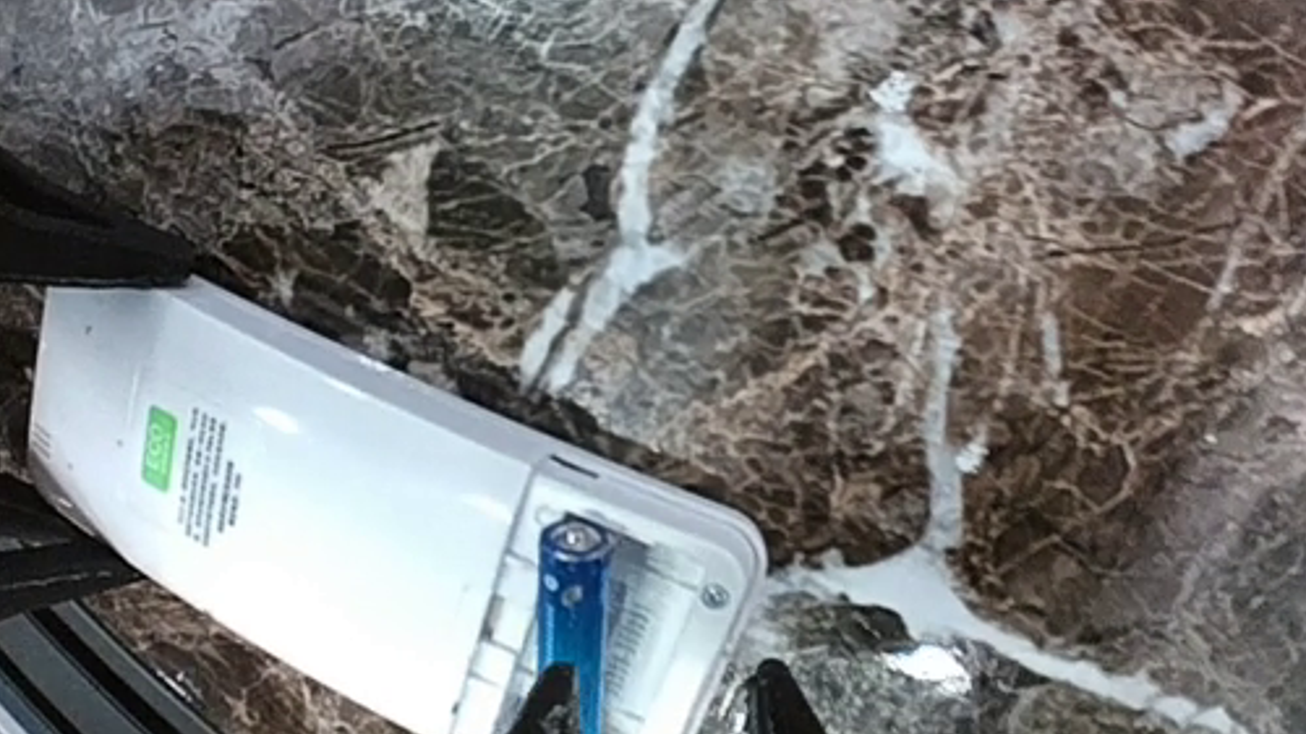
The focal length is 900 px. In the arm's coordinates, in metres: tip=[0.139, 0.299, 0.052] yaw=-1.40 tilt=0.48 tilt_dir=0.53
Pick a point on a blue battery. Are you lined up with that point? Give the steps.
Blue battery: pixel (575, 549)
Where the gripper would land: (701, 604)
Offset right in the image ≈ -0.016 m
Offset up in the image ≈ 0.011 m
Image right, in the arm's axes = (cos(yaw), sin(yaw)) = (cos(-1.40), sin(-1.40)) = (0.170, -0.985)
Image up, in the arm's axes = (-sin(yaw), cos(yaw)) = (0.985, 0.170)
Move = offset right * image right + offset up * image up = -0.016 * (0.170, -0.985) + 0.011 * (0.985, 0.170) = (0.008, 0.018) m
Target = tip + move = (0.139, 0.299) + (0.008, 0.018) = (0.147, 0.317) m
Length of the move = sqrt(0.008^2 + 0.018^2) = 0.01970 m
Lined up (within 0.02 m)? 0.01970 < 0.02, so yes
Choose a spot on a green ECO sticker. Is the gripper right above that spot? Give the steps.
Green ECO sticker: pixel (165, 427)
Where the gripper would land: (701, 604)
Offset right in the image ≈ -0.089 m
Offset up in the image ≈ 0.023 m
Image right, in the arm's axes = (cos(yaw), sin(yaw)) = (cos(-1.40), sin(-1.40)) = (0.170, -0.985)
Image up, in the arm's axes = (-sin(yaw), cos(yaw)) = (0.985, 0.170)
Move = offset right * image right + offset up * image up = -0.089 * (0.170, -0.985) + 0.023 * (0.985, 0.170) = (0.008, 0.092) m
Target = tip + move = (0.139, 0.299) + (0.008, 0.092) = (0.147, 0.391) m
Length of the move = sqrt(0.008^2 + 0.092^2) = 0.092 m
Lined up (within 0.02 m)? 0.092 >= 0.02, so no
